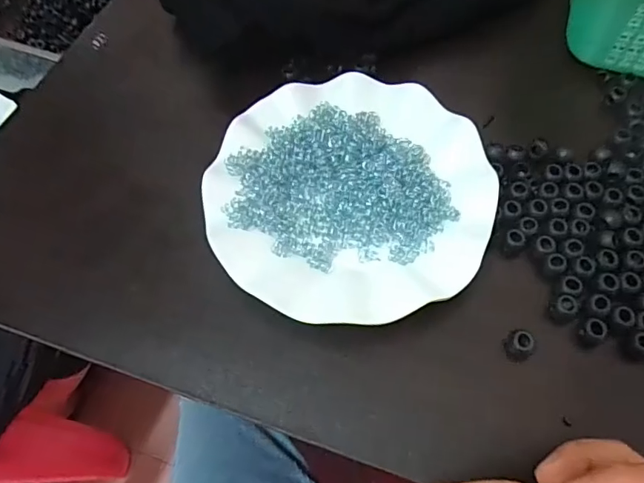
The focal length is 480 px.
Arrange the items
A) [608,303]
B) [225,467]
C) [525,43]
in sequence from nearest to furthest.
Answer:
1. [608,303]
2. [525,43]
3. [225,467]

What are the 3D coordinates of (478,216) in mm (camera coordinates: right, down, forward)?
(100, -16, 302)

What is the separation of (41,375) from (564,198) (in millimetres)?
715

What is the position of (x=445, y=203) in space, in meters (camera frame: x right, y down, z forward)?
(0.081, -0.025, 0.310)

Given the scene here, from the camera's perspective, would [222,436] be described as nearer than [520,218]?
No

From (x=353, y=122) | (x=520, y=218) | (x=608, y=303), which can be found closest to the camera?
(x=608, y=303)

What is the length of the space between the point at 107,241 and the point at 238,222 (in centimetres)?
9.6

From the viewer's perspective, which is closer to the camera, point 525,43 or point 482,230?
point 482,230

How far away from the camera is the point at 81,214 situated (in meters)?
0.345

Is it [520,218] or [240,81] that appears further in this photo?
[240,81]

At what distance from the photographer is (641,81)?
35.4 cm

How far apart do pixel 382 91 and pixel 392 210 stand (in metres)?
0.099

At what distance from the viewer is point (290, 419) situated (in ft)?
0.885

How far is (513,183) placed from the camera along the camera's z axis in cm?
32.1

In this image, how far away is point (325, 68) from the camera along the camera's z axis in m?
0.392

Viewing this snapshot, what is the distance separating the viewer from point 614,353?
282mm

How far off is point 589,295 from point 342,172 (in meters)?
0.174

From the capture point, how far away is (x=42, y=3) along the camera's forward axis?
0.720 meters

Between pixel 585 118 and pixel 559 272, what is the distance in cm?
14.4

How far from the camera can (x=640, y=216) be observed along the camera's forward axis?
0.990 feet

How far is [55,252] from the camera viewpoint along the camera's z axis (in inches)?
13.39

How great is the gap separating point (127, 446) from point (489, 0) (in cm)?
95.2

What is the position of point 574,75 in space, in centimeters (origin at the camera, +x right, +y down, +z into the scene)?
(20.3, -13.3, 37.3)
